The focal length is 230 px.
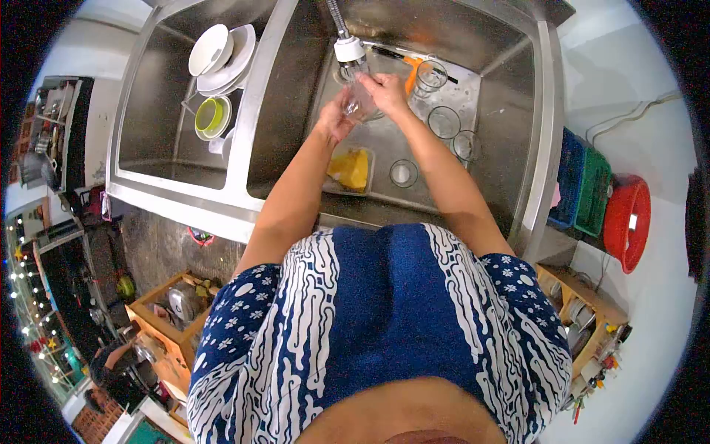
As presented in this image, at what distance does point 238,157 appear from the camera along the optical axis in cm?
36.4

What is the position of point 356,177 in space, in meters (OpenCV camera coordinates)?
(0.004, -0.118, 0.558)

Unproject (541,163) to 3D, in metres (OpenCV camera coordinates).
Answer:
(0.353, -0.116, 0.311)

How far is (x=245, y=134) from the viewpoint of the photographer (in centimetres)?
35.3

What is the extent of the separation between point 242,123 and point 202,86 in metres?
0.41

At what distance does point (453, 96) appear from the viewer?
55.7 cm

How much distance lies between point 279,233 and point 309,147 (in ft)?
0.53

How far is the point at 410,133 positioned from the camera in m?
0.35

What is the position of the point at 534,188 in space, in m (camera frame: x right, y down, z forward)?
(0.340, -0.070, 0.328)

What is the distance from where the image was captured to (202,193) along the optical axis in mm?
379

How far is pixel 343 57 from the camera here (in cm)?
30.5

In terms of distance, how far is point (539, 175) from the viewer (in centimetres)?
31.7

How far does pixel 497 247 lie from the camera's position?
0.25 meters

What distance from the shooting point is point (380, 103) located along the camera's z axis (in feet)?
1.15
